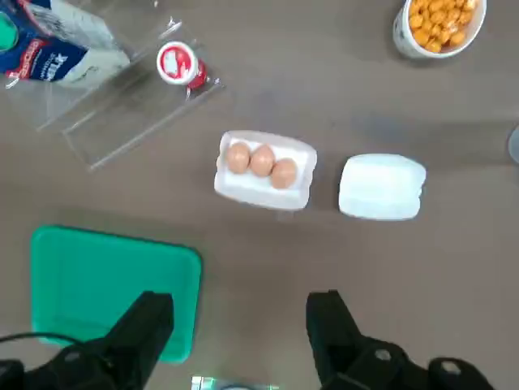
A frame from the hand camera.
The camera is 585 millimetres above the tabletop.
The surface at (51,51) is 230 millimetres above the tabletop.
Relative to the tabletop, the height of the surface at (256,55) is 0 millimetres.
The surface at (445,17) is 39 millimetres above the tabletop.
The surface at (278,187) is 33 millimetres above the tabletop.
